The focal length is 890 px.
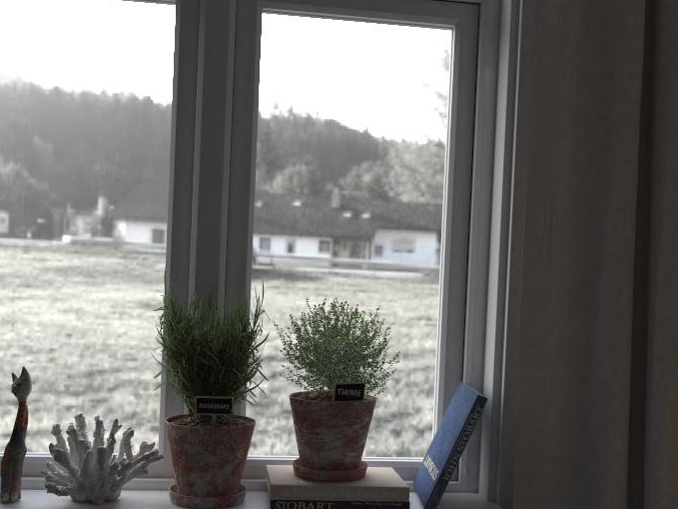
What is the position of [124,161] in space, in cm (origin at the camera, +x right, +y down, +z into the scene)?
(-39, -17, 166)

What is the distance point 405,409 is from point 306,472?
0.27m

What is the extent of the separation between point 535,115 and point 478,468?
0.66 m

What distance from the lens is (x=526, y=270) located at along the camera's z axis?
151 centimetres

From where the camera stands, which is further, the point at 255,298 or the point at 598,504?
the point at 255,298

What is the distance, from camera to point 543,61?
1.51 m

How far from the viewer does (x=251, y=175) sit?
165cm

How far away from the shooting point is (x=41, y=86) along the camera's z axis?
5.39 ft

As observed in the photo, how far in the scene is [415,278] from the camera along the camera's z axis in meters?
1.70

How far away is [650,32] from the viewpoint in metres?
1.57

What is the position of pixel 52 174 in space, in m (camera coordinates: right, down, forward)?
(-0.52, -0.14, 1.64)

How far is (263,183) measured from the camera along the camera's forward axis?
168 cm

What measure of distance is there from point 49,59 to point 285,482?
86 cm

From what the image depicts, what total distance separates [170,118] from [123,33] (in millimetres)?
173

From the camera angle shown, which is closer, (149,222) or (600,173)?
(600,173)

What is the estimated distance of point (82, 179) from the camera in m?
1.65

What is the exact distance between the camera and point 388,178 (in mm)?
1703

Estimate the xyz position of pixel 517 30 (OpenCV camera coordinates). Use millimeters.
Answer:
(324, -404, 1609)

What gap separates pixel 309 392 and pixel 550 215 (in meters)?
0.54

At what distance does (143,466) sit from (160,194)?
493 millimetres
